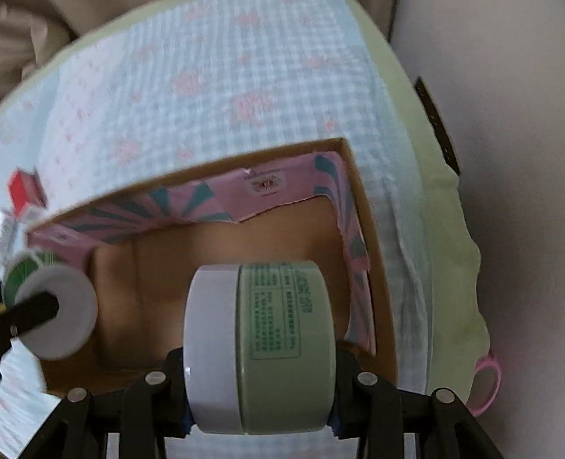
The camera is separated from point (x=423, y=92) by 48.9 cm.
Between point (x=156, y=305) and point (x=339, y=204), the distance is 20.3 cm.
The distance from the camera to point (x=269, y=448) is 20.9 cm.
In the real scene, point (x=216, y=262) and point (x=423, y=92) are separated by 56.9 cm, point to point.
